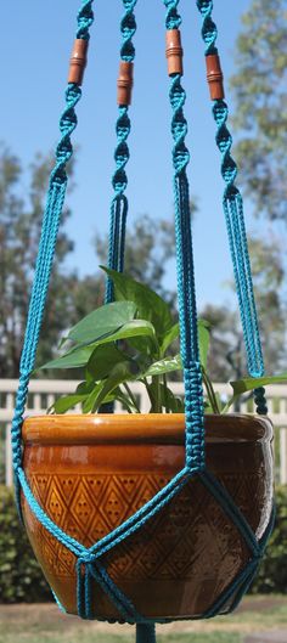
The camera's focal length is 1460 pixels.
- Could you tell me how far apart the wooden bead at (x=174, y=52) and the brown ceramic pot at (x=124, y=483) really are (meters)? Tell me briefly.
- I get 0.43 m.
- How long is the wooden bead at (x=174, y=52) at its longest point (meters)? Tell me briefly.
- My estimate is 0.04 m.
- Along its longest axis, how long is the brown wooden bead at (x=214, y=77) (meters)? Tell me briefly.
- Roughly 0.05 m at its longest.
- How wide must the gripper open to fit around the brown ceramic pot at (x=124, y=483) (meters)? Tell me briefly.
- Best guess: 0.22 m.
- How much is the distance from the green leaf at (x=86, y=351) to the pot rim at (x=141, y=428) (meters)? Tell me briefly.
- My estimate is 0.20 m.
